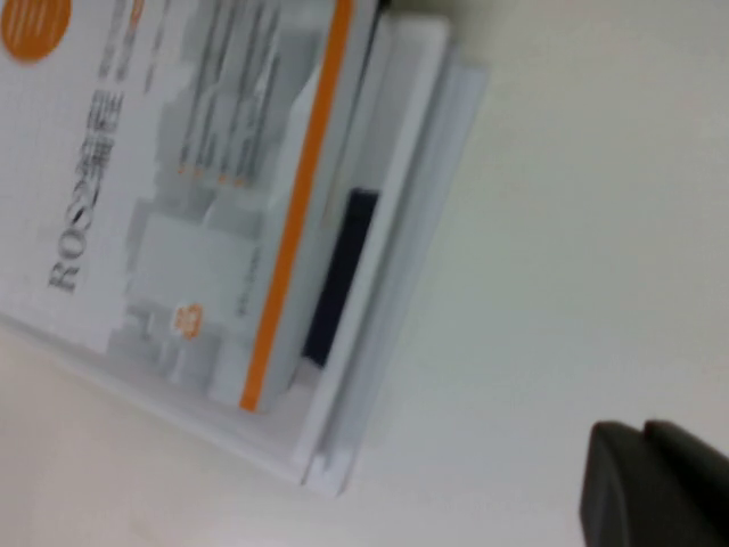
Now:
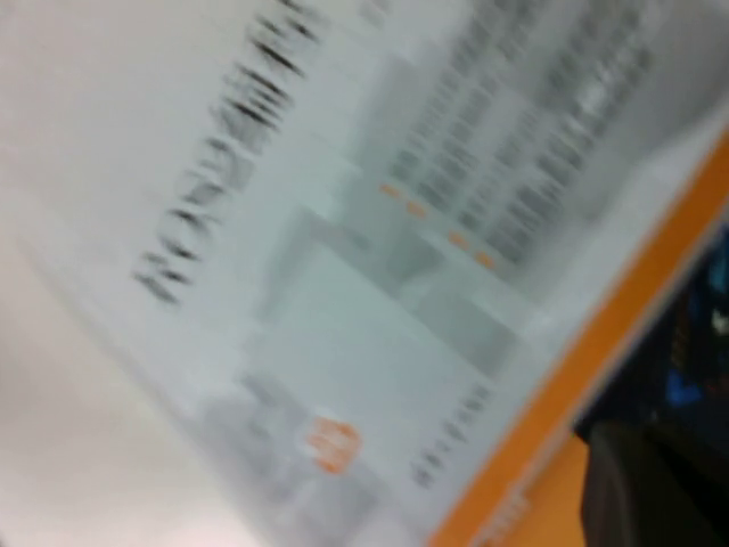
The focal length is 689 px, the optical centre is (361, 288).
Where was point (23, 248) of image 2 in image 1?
out of view
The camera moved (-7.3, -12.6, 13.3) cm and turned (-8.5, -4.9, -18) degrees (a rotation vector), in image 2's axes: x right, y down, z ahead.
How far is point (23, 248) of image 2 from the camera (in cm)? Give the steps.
Match in image 1: out of view, so can't triangulate
Depth by eye ≈ 32.5 cm
